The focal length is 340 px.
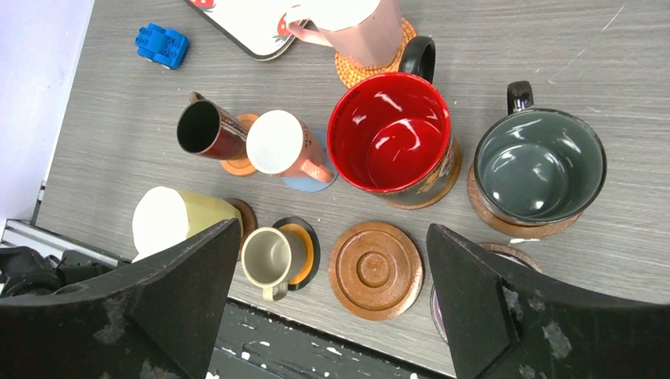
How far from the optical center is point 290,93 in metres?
0.471

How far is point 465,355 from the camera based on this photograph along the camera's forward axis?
10.5 centimetres

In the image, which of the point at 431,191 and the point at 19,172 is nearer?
the point at 431,191

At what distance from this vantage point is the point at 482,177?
0.942 ft

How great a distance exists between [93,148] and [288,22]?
0.480 metres

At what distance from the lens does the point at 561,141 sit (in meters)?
0.291

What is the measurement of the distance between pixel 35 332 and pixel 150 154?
0.577m

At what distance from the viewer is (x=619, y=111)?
1.066ft

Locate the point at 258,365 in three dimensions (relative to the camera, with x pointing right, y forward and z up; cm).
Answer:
(-9.9, 43.0, -22.1)

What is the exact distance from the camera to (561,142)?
0.953 feet

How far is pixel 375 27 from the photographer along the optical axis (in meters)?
0.324

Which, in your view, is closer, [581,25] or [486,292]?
[486,292]

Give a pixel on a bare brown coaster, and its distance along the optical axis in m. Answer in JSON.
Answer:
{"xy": [373, 270], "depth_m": 0.388}

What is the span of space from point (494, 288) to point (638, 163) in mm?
336

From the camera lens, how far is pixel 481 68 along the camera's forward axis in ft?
1.245

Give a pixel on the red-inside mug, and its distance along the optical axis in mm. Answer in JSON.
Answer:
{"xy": [391, 138], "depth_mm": 385}

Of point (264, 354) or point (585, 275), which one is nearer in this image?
point (585, 275)

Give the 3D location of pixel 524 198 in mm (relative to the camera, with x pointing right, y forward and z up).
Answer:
(185, 335, -8)

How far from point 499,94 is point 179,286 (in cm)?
37.5
